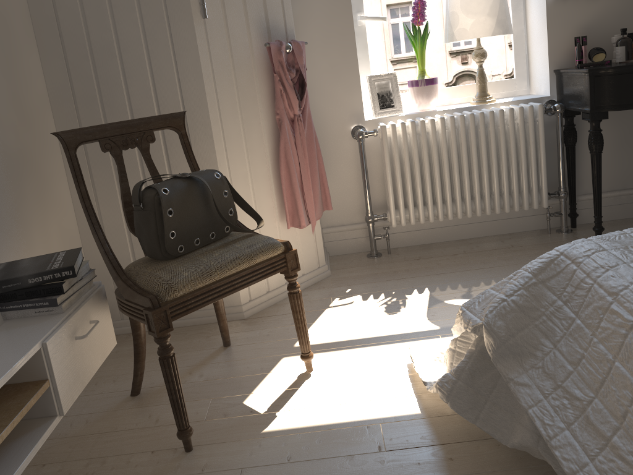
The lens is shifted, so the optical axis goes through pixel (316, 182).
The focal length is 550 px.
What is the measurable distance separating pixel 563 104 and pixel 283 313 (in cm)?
169

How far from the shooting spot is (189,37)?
6.82ft

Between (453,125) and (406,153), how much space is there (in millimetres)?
261

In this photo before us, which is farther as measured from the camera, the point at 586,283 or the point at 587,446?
the point at 586,283

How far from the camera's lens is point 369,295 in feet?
7.73

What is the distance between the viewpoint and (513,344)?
3.98 feet

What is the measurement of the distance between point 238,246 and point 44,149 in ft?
3.02

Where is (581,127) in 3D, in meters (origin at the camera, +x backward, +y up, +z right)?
(-2.80, 0.28, 1.36)

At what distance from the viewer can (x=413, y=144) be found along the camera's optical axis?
2.66m

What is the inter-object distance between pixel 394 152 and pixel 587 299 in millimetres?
1605

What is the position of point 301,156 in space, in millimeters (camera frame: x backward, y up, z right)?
(-2412, 114, -67)

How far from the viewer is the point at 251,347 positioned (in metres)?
2.04

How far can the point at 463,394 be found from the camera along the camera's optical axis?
1.31 meters

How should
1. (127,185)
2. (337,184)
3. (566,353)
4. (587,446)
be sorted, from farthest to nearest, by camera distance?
1. (337,184)
2. (127,185)
3. (566,353)
4. (587,446)

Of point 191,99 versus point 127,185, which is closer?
point 127,185

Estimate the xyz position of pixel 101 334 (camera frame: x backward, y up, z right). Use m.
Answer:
(-1.56, -0.43, -0.61)

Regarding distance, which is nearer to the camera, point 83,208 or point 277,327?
point 83,208

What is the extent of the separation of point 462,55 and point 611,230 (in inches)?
46.5

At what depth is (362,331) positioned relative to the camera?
2044mm

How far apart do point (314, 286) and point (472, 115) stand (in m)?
1.11

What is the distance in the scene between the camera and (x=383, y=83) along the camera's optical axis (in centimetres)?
283

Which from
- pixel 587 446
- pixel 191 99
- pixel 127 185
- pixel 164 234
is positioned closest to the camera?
pixel 587 446

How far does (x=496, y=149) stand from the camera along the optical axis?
8.73 feet
